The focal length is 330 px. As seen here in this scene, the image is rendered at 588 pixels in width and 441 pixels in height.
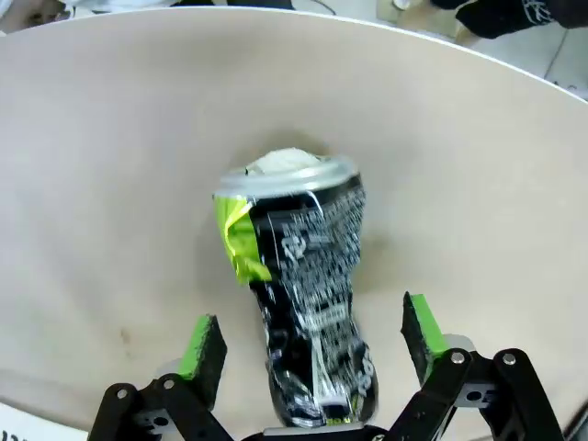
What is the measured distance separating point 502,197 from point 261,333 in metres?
0.149

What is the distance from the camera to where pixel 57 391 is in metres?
0.168

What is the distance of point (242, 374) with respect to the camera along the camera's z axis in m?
0.172

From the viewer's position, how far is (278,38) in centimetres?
12.6

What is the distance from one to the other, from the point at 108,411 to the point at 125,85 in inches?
4.98

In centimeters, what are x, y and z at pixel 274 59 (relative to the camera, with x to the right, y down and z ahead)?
(-0.8, -7.0, 12.8)

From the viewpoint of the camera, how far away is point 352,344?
125 mm

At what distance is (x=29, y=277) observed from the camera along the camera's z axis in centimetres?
14.3

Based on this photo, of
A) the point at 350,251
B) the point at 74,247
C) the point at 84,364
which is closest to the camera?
the point at 350,251

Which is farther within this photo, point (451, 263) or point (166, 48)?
point (451, 263)

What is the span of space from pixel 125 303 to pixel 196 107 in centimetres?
10.3

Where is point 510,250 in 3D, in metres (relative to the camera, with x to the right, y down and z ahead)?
(0.128, 0.015, 0.168)

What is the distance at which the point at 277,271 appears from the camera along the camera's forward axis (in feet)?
0.342

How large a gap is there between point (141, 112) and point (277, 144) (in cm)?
6.2

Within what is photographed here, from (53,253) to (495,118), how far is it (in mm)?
239

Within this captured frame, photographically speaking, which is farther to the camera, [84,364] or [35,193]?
[84,364]

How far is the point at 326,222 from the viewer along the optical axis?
0.101 metres

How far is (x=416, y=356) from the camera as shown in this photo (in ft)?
0.371

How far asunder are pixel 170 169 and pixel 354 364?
0.370ft

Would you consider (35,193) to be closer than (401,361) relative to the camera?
Yes

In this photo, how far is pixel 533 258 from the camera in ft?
0.566

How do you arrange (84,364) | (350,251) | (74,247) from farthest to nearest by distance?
(84,364)
(74,247)
(350,251)

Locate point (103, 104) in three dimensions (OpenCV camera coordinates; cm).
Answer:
(-8.5, -5.4, 12.5)
